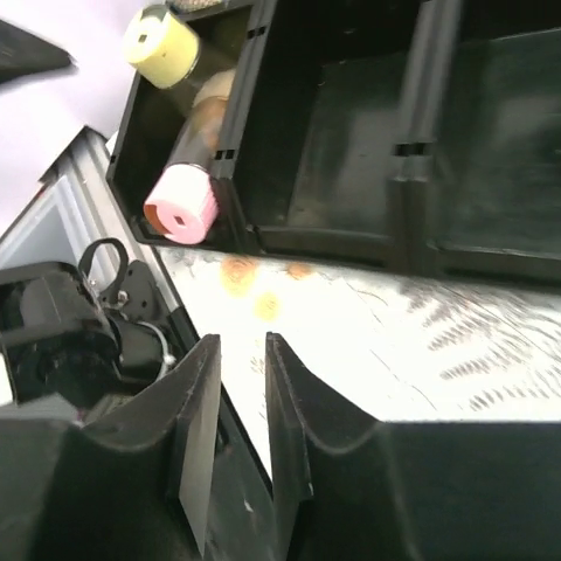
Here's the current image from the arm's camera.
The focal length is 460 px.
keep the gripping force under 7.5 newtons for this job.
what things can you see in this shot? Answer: a black divided tray, a couple of small containers with yellow and pink tops, a white patterned surface, some black gear with a cable, and the dark gripper fingers.
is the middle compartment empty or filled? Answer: it looks empty
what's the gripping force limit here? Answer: the gripping force has to stay under 7.5 newtons.
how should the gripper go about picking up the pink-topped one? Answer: grip it gently around its sides and lift it straight up so it doesn't catch on the divider.
how far forward must the claw go to be level with the yellow-lidded shaker seen at (x=160, y=43)
Answer in a sentence. Answer: For the fingertips to be even with the yellow-lidded shaker seen at (x=160, y=43), the arm must advance 9.8 inches.
Left or right: which way must the jaws travel to line up with the yellow-lidded shaker seen at (x=160, y=43)? Answer in a sentence. Answer: The yellow-lidded shaker seen at (x=160, y=43) lies to the gripper's left.
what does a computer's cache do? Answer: it keeps recently or often used data close at hand so it can be fetched faster.
